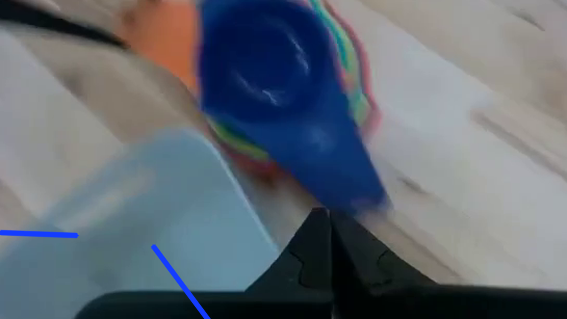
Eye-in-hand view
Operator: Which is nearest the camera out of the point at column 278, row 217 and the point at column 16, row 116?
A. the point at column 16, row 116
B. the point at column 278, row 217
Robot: B
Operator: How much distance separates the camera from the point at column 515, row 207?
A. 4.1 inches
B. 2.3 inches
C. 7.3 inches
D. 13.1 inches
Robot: C
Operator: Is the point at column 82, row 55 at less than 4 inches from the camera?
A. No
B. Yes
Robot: A
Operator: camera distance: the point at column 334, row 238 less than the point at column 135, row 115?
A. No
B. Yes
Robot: B
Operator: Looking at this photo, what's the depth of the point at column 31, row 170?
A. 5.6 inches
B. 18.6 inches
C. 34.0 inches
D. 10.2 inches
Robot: D
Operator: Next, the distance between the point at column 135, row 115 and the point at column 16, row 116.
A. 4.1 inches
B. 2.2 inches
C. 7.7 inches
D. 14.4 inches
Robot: A
